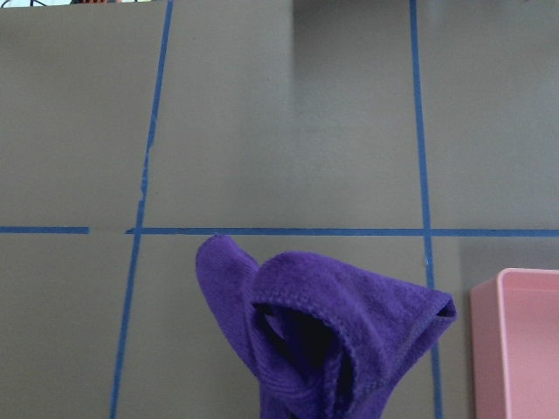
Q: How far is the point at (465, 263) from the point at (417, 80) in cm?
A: Roughly 27.8 centimeters.
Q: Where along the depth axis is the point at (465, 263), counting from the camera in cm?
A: 53.2 centimeters.
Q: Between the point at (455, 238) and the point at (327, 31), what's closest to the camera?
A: Closer: the point at (455, 238)
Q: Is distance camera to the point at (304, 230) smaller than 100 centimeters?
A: Yep.
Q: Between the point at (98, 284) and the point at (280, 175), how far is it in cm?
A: Somewhere around 29.5 centimeters.
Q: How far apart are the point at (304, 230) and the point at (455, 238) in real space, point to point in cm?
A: That's roughly 20.3 centimeters.
